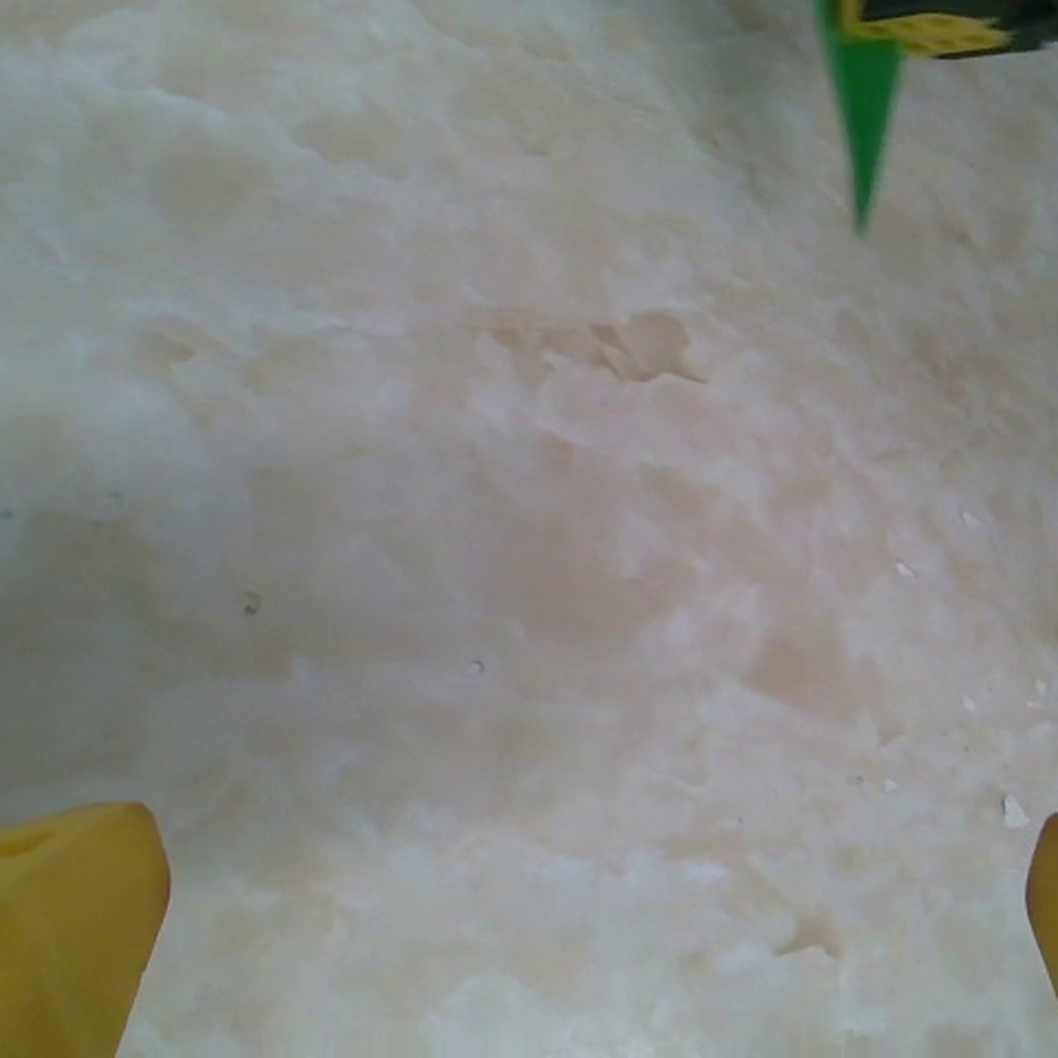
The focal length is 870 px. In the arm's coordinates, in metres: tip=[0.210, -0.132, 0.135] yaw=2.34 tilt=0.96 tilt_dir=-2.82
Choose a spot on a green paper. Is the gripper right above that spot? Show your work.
Green paper: at (865, 67)
Going straight down, the gripper lands at: (305, 862)
Offset right in the picture: about 0.136 m
Offset up in the picture: about 0.253 m
Picture right, in the arm's axes = (cos(yaw), sin(yaw)) = (cos(2.34), sin(2.34)) = (-0.696, 0.718)
Picture up, in the arm's axes = (-sin(yaw), cos(yaw)) = (-0.718, -0.696)
Move = offset right * picture right + offset up * picture up = 0.136 * (-0.696, 0.718) + 0.253 * (-0.718, -0.696) = (-0.276, -0.078) m
Goal = tip + move = (0.210, -0.132) + (-0.276, -0.078) = (-0.066, -0.210) m
Length of the move = sqrt((-0.276)^2 + (-0.078)^2) = 0.287 m
Lined up (within 0.02 m)? 0.287 >= 0.02, so no
